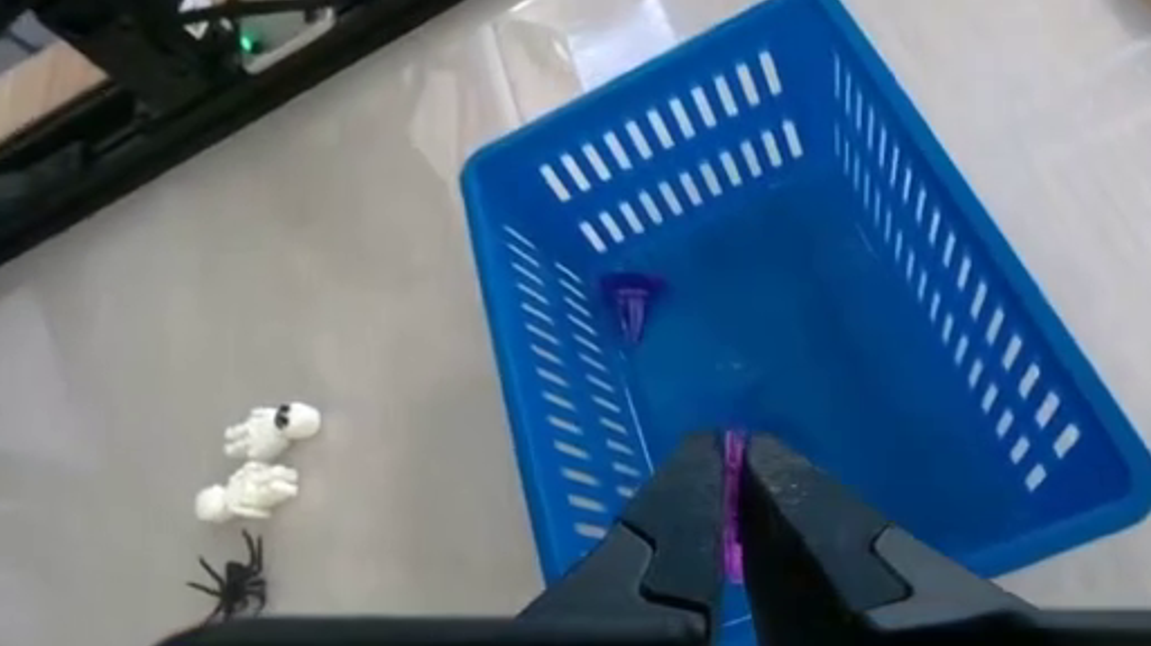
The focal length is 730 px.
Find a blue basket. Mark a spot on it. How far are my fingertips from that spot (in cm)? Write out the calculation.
Where the fingertips would meet: at (747, 471), depth ≈ 10.9 cm
Blue basket: at (741, 173), depth ≈ 23.4 cm
Ahead = object depth - fingertip depth = 23.4 - 10.9 = 12.5 cm
Right of the fingertips ≈ 1.0 cm
Down from the fingertips ≈ -7.4 cm
Distance = sqrt(ahead^2 + right^2 + down^2) = sqrt(12.5^2 + 1.0^2 + (-7.4)^2) = 14.6 cm
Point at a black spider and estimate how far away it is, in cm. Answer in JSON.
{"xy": [243, 584], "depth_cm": 24.4}
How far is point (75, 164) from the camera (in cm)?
36.2
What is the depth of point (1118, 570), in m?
0.167
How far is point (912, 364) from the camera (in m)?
0.199
